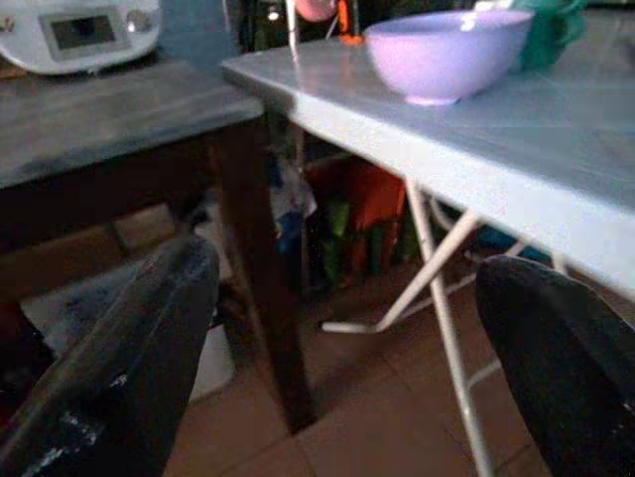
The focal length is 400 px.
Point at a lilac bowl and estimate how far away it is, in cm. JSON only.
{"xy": [438, 59], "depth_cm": 31.8}
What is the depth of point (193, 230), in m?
0.952
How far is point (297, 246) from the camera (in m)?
1.037
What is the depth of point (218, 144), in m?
0.456
